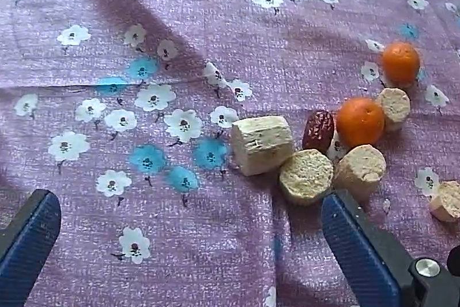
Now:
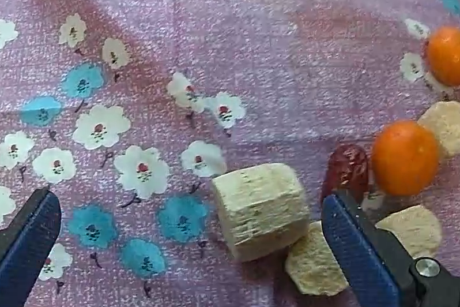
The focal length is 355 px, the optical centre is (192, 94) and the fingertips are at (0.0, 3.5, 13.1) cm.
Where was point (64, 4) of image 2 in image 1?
[129, 17]
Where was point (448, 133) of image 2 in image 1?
[392, 108]
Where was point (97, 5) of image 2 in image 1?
[156, 18]
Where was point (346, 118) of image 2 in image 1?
[320, 100]
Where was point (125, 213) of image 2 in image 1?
[171, 150]
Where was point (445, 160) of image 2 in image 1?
[391, 129]
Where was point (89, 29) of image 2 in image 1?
[148, 34]
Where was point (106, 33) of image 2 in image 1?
[161, 36]
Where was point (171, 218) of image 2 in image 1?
[203, 154]
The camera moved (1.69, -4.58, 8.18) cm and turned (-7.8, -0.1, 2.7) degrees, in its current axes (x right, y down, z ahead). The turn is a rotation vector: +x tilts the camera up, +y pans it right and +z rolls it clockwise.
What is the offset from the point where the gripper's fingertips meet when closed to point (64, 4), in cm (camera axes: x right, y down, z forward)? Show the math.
Same point in image 1: (129, 17)
Lens distortion: too large to triangulate
Depth by eye ≈ 18.3 cm
Right of the camera ≈ -7.1 cm
Down from the camera ≈ -4.9 cm
From the fingertips = (right, down, depth) - fingertips = (-7.1, -4.9, 18.3) - (0.0, 3.5, 13.1) = (-7.1, -8.4, 5.2) cm
Between the fingers? no
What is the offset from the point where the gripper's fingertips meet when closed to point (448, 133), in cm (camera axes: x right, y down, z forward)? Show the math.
Same point in image 1: (392, 108)
Lens distortion: too large to triangulate
Depth by eye ≈ 13.8 cm
Right of the camera ≈ 12.4 cm
Down from the camera ≈ 1.9 cm
From the fingertips = (right, down, depth) - fingertips = (12.4, 1.9, 13.8) - (0.0, 3.5, 13.1) = (12.4, -1.6, 0.7) cm
Between the fingers? no
